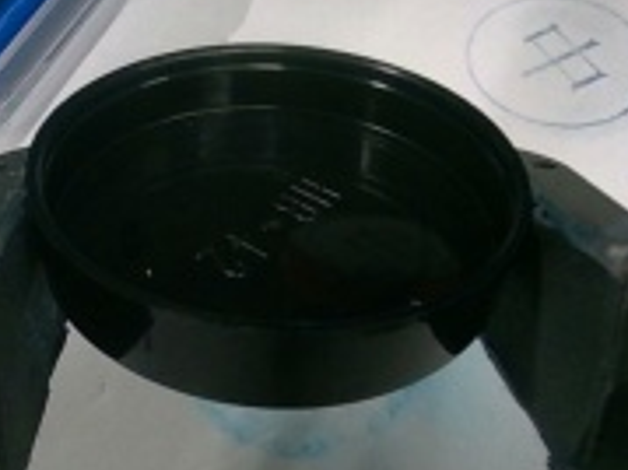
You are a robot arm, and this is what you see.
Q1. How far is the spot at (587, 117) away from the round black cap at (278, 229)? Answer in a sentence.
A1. I get 0.103 m.

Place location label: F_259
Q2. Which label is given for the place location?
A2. F_259

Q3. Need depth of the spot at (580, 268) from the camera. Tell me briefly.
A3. Close to 0.076 m.

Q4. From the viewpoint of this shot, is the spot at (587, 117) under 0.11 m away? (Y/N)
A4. N

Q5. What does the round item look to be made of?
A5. It looks like glossy black plastic.

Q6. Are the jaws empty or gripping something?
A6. Gripping something

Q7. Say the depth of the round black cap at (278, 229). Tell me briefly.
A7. Approximately 0.089 m.

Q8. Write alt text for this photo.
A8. A gripper's two dark jaws hold a shiny, round black object above a white surface with pen marks and blue smudges.

